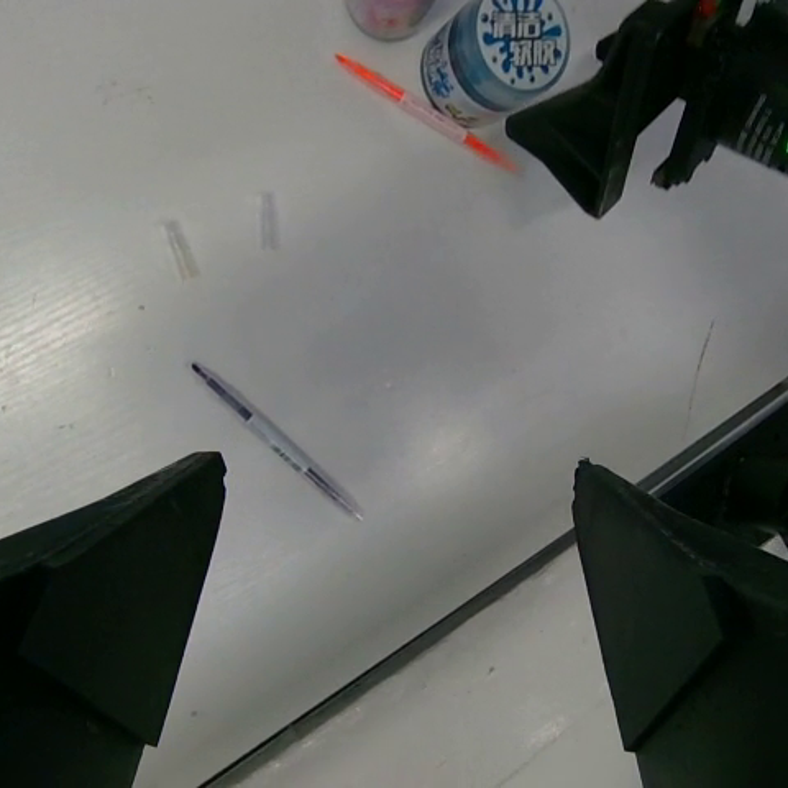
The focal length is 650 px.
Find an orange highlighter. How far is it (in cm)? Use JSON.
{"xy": [429, 115], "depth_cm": 40.7}
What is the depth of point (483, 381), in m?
0.453
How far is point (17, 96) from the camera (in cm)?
32.5
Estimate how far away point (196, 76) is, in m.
0.356
